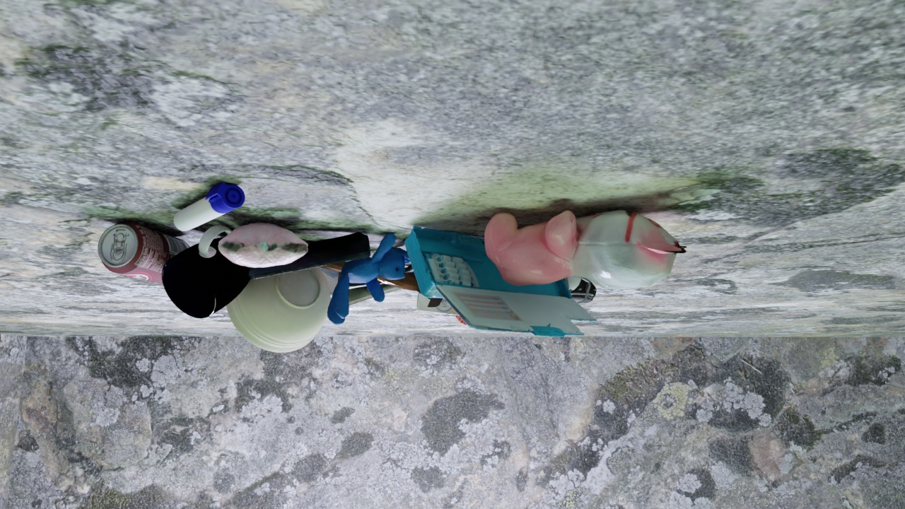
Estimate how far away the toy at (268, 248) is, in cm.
77.2
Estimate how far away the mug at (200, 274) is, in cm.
81.1
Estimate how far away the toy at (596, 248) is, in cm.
72.0
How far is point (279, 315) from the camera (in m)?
0.87
